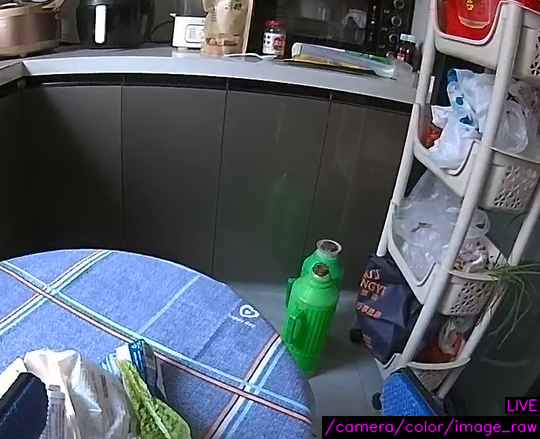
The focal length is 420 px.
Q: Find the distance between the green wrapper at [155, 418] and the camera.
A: Approximately 337mm
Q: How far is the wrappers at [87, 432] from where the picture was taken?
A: Approximately 280mm
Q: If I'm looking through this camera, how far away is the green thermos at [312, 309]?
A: Approximately 1042mm
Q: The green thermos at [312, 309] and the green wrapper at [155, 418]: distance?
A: Approximately 738mm
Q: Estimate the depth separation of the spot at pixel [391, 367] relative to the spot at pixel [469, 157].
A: Approximately 260mm
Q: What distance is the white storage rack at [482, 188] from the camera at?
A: Approximately 763mm
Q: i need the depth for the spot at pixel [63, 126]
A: Approximately 1128mm
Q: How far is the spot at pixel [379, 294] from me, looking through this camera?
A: Approximately 1081mm
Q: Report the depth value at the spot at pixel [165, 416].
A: Approximately 334mm
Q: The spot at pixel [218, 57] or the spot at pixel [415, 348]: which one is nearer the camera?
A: The spot at pixel [415, 348]
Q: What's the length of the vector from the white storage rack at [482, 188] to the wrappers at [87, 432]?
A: Approximately 786mm
